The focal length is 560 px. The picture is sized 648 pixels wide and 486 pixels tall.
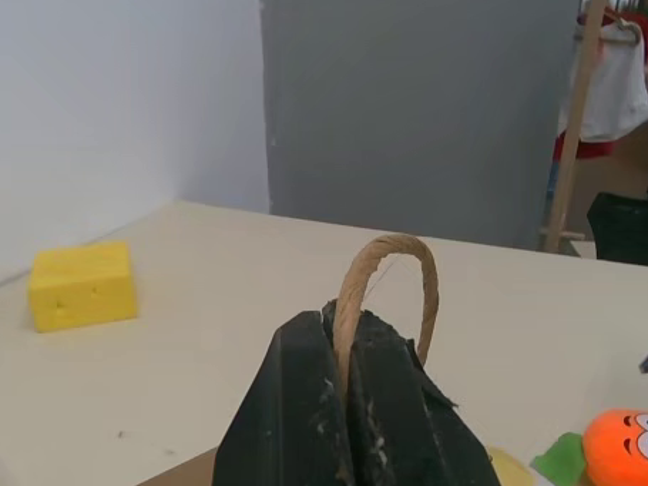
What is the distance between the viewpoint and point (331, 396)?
6.6 cm

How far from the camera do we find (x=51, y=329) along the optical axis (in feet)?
1.782

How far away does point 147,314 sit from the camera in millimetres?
570

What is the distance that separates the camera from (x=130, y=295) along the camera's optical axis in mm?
561

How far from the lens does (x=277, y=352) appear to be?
0.245ft

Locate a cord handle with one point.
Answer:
(382, 275)

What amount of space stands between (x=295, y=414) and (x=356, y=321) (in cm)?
2.1

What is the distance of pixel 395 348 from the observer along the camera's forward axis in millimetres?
76

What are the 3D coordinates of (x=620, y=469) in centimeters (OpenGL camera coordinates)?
(17.3, -13.3, -33.1)

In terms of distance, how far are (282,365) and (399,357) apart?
0.016 m

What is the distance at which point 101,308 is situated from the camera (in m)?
0.556

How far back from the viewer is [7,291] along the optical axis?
62.1 centimetres

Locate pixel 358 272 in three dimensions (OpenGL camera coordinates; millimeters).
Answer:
(5, -5, -90)
